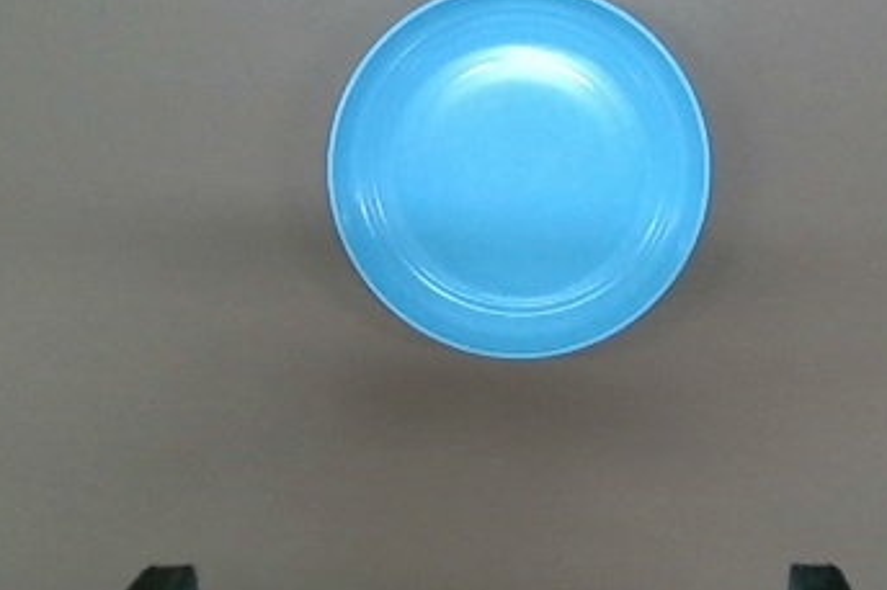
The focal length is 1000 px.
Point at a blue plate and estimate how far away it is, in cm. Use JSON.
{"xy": [516, 168], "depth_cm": 53.6}
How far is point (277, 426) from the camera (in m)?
0.561
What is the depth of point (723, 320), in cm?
56.1
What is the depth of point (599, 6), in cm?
50.7
